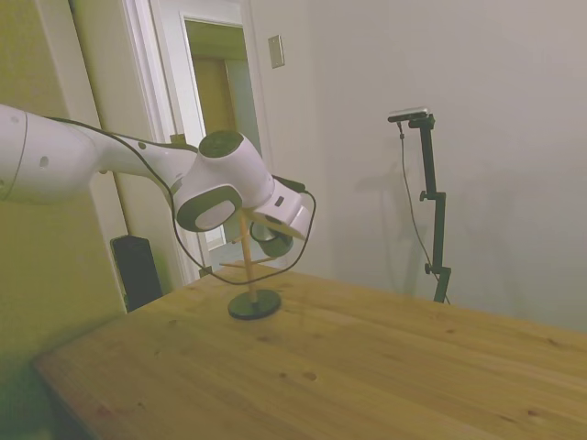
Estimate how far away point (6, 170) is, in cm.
38.7
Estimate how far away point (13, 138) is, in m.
0.386
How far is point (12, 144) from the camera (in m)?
0.385
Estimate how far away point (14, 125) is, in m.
0.390
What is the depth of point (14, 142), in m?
0.386
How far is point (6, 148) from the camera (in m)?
0.382
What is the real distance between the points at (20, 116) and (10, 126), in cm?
2.0
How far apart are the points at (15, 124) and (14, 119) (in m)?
0.007
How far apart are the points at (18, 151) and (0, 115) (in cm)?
4.2
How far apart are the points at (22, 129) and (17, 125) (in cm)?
0.6
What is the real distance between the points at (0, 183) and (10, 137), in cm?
5.2
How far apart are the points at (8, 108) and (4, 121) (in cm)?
2.5
